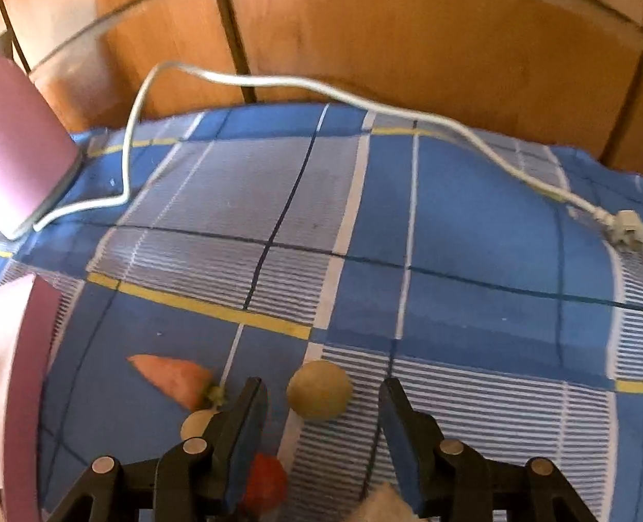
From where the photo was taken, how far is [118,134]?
0.31 metres

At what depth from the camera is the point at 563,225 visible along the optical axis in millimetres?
143

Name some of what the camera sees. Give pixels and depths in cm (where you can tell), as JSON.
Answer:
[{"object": "carrot", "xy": [172, 377], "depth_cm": 12.3}, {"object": "yellow fruit", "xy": [320, 390], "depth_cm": 11.6}, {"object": "cord", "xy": [329, 91]}]

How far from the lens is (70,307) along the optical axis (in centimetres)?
16.7

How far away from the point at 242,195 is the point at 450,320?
151 millimetres

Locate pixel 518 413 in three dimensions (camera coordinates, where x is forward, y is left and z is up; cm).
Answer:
(11.3, -9.2, -6.7)

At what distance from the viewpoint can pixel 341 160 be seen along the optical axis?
8.46 inches

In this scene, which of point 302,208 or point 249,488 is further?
point 302,208

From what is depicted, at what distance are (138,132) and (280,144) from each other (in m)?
0.19

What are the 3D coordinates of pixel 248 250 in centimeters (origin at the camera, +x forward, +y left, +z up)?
(18.0, 4.2, 0.7)

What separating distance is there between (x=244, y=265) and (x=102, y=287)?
10.3cm

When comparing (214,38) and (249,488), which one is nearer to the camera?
(249,488)

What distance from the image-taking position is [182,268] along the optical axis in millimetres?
176

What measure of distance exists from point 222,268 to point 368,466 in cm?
12.8

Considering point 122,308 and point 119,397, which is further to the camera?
point 122,308

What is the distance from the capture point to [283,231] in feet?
0.61

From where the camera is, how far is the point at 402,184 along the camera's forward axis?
0.634 feet

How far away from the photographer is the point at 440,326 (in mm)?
143
